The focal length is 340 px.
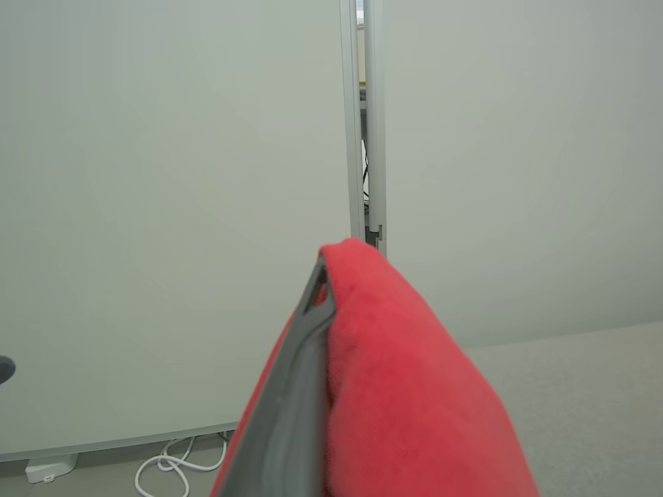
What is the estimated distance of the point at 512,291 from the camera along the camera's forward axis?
79.3 centimetres

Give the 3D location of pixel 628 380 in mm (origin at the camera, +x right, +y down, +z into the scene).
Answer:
(348, 156, 372)

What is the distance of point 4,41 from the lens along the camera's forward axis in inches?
21.31

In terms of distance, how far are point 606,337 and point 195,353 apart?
0.741 metres

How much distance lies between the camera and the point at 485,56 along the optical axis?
64.7 centimetres

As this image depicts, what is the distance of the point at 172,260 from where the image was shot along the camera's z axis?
66.8 cm

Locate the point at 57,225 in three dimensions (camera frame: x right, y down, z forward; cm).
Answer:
(-50.3, -4.3, 62.3)

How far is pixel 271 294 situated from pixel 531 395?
0.499m

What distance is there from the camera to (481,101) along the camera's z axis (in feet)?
2.193

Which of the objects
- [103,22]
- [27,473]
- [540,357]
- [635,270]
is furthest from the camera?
[635,270]

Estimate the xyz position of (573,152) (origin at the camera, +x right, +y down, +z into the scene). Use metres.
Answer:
(0.539, -0.214, 0.721)

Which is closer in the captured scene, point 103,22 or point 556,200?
point 103,22

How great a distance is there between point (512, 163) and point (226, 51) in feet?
1.998

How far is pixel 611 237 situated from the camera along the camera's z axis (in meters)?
0.789

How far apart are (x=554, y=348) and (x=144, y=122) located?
2.484 ft

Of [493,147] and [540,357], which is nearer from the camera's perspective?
[540,357]

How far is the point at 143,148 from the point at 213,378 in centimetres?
48.8

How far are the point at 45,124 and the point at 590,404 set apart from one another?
894mm

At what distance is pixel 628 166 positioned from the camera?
2.439ft

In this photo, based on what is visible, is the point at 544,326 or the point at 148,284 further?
the point at 544,326

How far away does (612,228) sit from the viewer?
2.570ft

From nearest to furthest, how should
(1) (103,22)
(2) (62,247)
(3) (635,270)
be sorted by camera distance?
(1) (103,22) < (2) (62,247) < (3) (635,270)

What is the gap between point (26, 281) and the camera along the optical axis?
0.639m
